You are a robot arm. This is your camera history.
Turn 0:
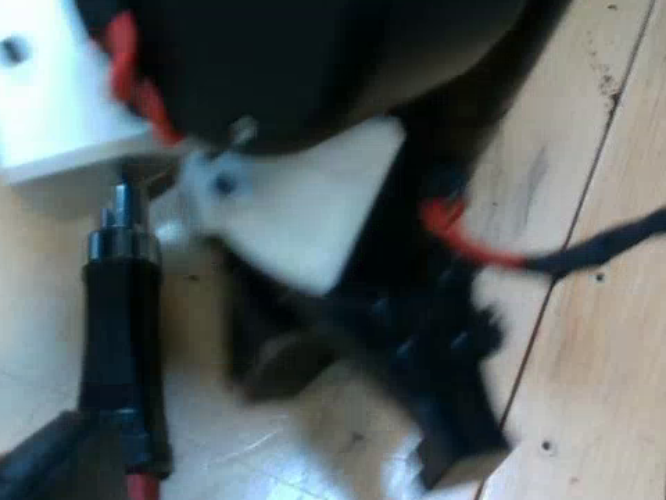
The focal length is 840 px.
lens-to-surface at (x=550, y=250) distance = 324 mm
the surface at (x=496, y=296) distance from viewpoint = 315 mm
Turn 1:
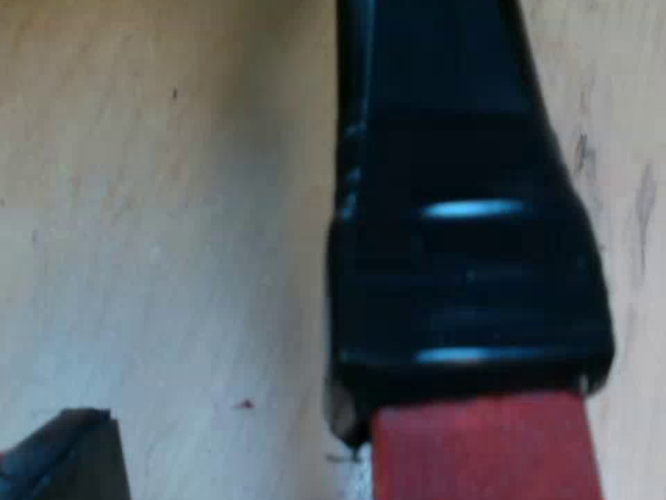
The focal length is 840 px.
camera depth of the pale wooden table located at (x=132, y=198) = 264 mm
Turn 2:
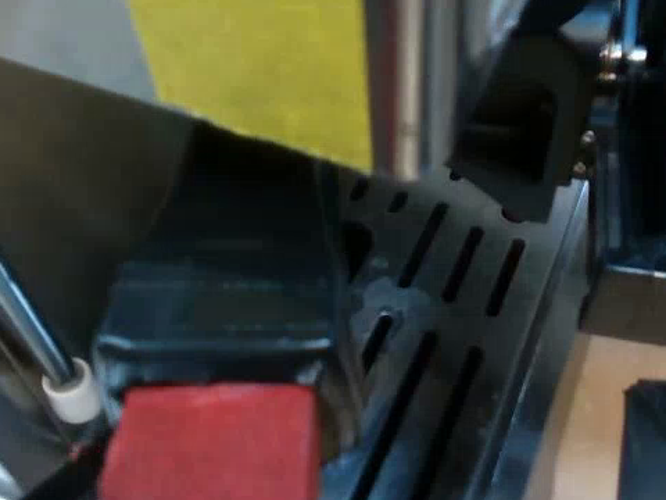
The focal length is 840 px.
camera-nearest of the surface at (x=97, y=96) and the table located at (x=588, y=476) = the surface at (x=97, y=96)
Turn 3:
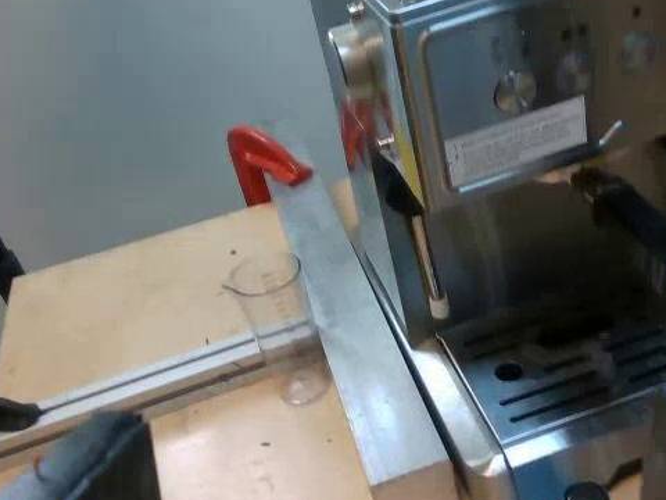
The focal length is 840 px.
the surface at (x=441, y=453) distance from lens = 503 mm
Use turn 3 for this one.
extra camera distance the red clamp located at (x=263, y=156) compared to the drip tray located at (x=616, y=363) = 312 mm
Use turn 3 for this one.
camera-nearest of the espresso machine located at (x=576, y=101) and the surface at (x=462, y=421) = the espresso machine located at (x=576, y=101)
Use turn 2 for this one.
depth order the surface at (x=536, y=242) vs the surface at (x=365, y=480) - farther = the surface at (x=536, y=242)
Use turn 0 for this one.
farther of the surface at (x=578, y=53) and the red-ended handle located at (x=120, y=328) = the surface at (x=578, y=53)
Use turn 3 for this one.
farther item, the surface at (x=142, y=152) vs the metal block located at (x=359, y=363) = the surface at (x=142, y=152)
